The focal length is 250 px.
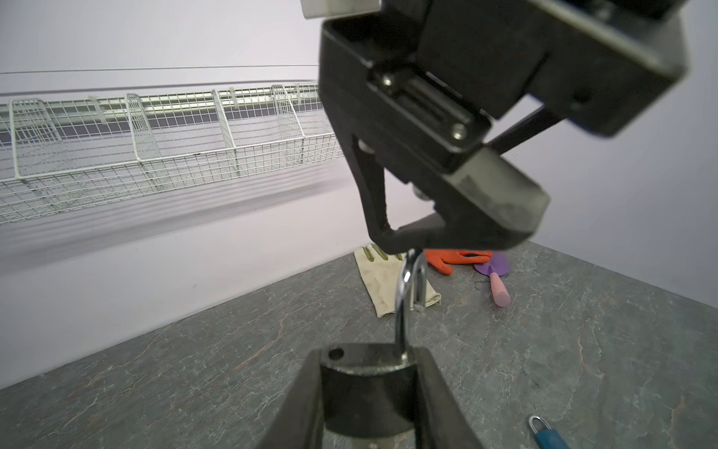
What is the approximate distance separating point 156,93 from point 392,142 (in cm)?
54.8

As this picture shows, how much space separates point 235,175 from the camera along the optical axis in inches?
16.69

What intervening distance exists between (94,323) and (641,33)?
2.424ft

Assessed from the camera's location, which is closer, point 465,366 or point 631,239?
point 465,366

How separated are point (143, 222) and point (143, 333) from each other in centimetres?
20.8

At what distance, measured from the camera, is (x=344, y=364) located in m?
0.08

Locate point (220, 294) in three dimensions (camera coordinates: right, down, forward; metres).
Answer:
(-0.316, 0.148, 0.589)

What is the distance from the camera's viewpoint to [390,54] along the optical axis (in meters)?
0.06

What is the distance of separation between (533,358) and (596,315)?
15.8 cm

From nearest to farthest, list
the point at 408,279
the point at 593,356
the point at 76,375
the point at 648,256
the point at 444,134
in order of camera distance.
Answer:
the point at 444,134
the point at 408,279
the point at 593,356
the point at 76,375
the point at 648,256

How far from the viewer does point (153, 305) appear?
532 millimetres

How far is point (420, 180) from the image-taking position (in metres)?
0.06

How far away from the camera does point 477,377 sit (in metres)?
0.35

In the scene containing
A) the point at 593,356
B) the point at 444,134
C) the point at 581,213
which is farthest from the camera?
the point at 581,213

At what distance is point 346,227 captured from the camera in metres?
0.71

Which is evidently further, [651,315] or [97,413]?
[651,315]

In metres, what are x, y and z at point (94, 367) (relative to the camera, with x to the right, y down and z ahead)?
(-0.455, 0.230, 0.449)

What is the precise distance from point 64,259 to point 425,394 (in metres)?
0.66

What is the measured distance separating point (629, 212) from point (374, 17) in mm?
693

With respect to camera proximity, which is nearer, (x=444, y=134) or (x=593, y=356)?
(x=444, y=134)

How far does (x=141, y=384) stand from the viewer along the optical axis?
0.41 metres

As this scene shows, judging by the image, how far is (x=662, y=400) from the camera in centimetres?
29.6

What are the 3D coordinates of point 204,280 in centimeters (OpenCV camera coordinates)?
(-34.1, 11.6, 57.0)
